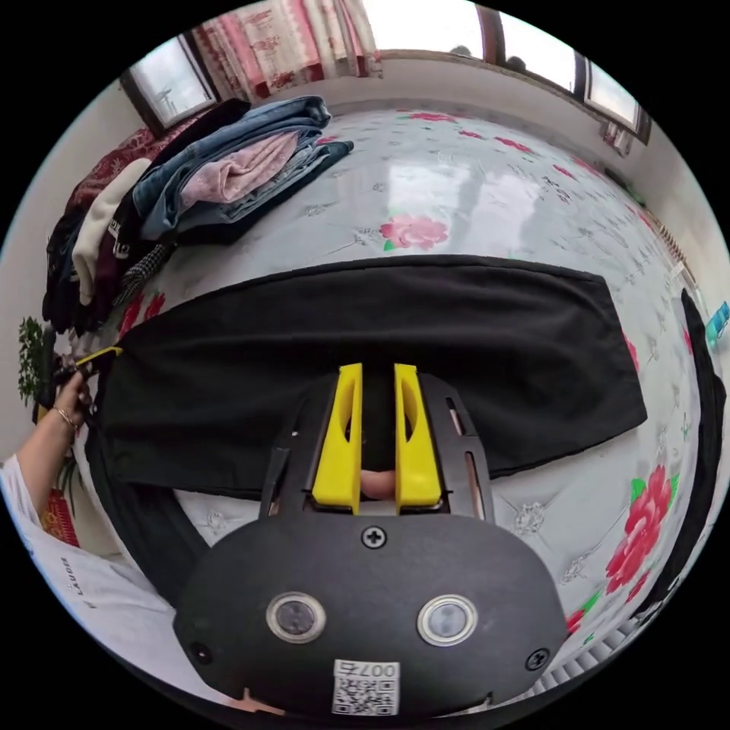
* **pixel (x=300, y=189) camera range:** 301 mm.
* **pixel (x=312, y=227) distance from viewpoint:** 255 mm.
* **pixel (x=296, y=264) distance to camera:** 237 mm.
